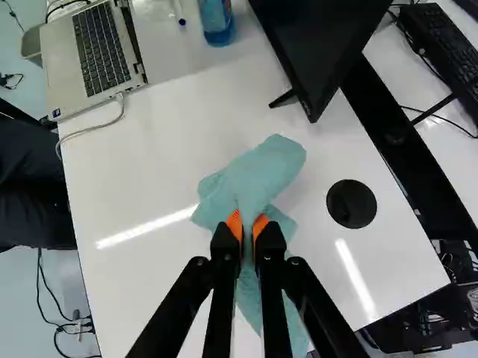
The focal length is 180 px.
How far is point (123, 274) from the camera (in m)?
0.308
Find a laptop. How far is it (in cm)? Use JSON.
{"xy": [98, 56], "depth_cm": 39.6}
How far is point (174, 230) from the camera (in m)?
0.322
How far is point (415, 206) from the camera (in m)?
0.324
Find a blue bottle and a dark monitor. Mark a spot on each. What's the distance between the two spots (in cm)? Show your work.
Blue bottle: at (217, 22), depth: about 36.3 cm
Dark monitor: at (317, 38), depth: about 22.6 cm
Gap in the image plane: about 21.1 cm
Depth gap = 36.3 - 22.6 = 13.7 cm
Total distance = sqrt(gap in the image plane^2 + depth gap^2) = sqrt(21.1^2 + 13.7^2) = 25.2 cm
